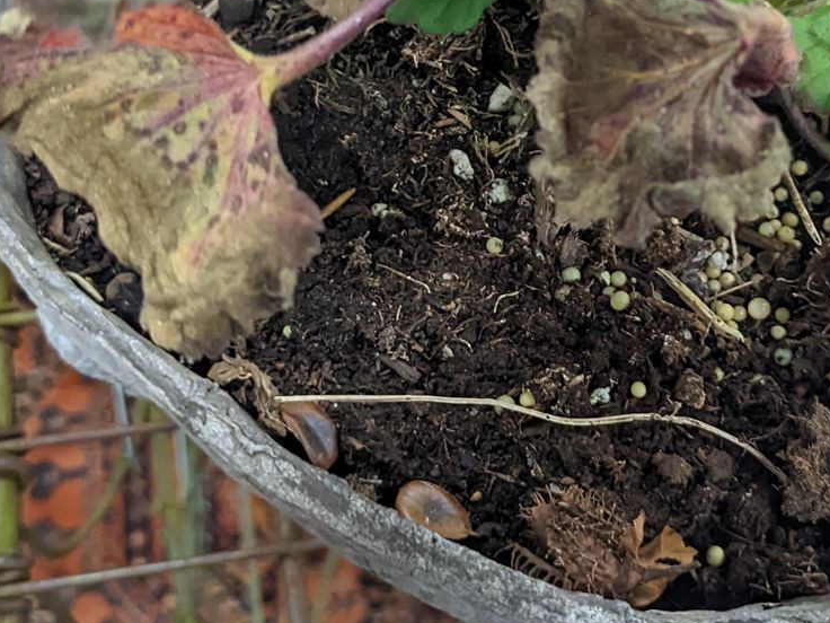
<question>Range to the plant stalk located at <373, 3>?
(A) 25.6 inches
(B) 17.9 inches</question>
<answer>B</answer>
<question>I'd like the real length of the dried twig on soil located at <535, 417>, please.
(A) 4.6 inches
(B) 7.6 inches</question>
<answer>A</answer>
<question>depth of the dried twig on soil located at <535, 417>
(A) 20.8 inches
(B) 47.5 inches
(C) 31.5 inches
(D) 71.8 inches</question>
<answer>A</answer>
